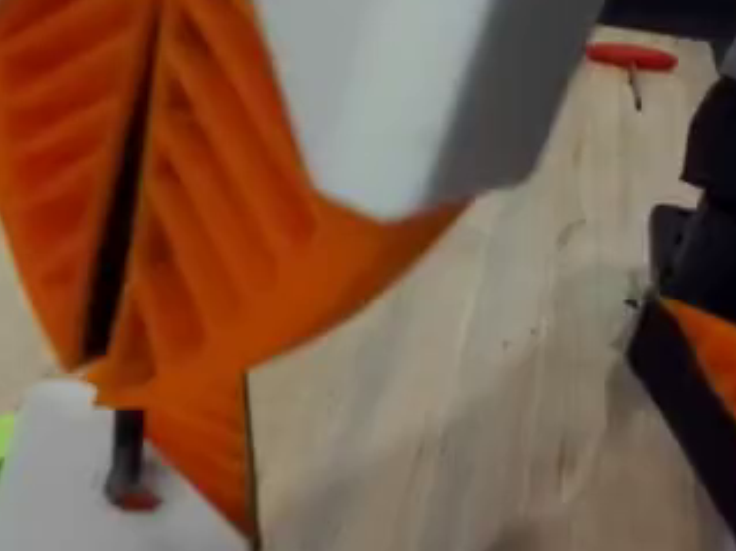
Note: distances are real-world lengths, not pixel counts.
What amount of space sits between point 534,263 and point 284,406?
0.661 ft

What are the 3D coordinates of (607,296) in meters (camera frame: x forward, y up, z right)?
(0.508, -0.012, 0.136)

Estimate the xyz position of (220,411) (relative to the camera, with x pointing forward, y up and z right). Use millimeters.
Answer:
(171, -28, -31)

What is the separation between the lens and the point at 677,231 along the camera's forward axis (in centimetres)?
53.7

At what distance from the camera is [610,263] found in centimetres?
53.7

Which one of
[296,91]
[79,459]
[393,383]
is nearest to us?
[296,91]

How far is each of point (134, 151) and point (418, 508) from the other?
26.4cm

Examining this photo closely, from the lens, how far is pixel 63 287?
140 millimetres

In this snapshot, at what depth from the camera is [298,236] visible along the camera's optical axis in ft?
0.362

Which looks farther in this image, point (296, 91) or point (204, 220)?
point (204, 220)

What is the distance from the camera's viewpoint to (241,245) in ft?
0.384

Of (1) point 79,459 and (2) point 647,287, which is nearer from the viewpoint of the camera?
(1) point 79,459

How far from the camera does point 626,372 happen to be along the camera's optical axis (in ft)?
1.485

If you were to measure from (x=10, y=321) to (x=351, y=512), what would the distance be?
0.203 metres

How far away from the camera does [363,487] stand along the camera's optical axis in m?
0.365

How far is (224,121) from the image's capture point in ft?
0.376

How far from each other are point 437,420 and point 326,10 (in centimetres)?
32.8

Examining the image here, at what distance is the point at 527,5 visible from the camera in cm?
9.1

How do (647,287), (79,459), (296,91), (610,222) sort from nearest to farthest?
1. (296,91)
2. (79,459)
3. (647,287)
4. (610,222)

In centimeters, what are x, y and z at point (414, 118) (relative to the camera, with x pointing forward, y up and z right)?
(9.1, 1.7, 0.5)

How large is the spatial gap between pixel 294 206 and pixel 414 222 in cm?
1.7

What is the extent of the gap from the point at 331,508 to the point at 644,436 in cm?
15.8

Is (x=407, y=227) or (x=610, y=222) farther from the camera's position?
(x=610, y=222)
